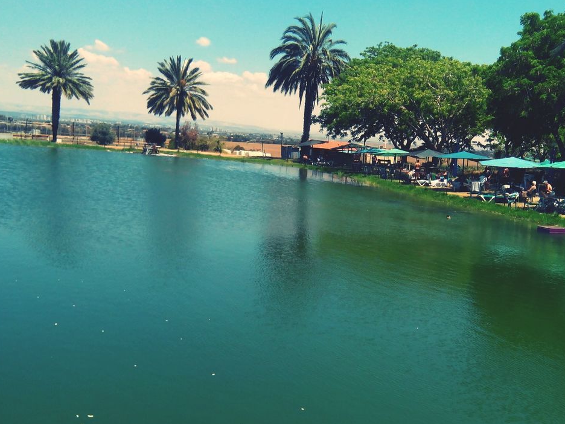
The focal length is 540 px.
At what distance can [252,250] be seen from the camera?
50.9 ft

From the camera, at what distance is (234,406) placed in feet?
21.9

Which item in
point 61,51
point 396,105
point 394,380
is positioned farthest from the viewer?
point 61,51

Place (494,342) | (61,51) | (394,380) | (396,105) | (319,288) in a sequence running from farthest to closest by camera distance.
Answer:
(61,51) → (396,105) → (319,288) → (494,342) → (394,380)

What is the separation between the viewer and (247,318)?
9810mm

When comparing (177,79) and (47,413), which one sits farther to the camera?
(177,79)

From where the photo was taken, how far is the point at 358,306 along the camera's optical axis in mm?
10886

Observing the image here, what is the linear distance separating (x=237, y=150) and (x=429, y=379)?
2683 inches

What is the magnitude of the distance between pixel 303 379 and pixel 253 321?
7.76 feet

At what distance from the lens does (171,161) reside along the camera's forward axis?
171ft

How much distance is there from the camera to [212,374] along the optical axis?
7501 mm

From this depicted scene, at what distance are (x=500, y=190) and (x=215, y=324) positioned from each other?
26.2 m

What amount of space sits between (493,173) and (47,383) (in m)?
38.8

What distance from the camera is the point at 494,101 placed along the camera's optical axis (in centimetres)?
3442

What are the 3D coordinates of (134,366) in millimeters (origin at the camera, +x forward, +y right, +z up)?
(7601, -2080, -2183)

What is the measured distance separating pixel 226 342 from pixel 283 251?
7.10 meters

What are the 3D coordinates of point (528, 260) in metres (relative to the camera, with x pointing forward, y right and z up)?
(16.40, 7.73, -1.51)

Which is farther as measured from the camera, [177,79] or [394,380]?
[177,79]

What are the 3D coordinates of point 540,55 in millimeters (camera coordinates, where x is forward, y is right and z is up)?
(32172, 15739, 9547)

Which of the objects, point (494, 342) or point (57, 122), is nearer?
point (494, 342)

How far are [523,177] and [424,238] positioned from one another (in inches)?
855

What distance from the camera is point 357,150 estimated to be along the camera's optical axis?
185 feet

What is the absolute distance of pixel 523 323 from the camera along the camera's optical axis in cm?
1043
